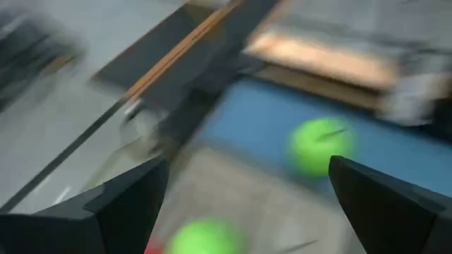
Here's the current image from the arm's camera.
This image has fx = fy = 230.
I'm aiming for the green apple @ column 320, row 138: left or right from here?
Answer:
right
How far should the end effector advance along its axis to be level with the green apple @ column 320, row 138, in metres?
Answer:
0.184
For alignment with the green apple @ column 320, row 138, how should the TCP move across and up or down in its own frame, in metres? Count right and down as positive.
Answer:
0.112, 0.059
